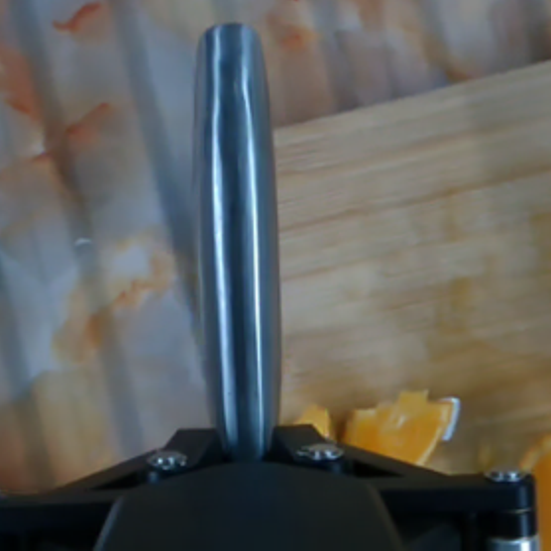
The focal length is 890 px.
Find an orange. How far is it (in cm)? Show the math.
Pixel: (397, 431)
Opposite edges: (358, 410), (445, 436)
Span in pixels = √((445 − 358)² + (436 − 410)²) = 91 px
Physical span ≈ 3.3 cm
Distance = focal length × physical span / span in pixels = 890 × 3.3 / 91 = 32.3 cm
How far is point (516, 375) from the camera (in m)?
0.350
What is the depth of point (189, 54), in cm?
36.9
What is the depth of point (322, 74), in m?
0.366
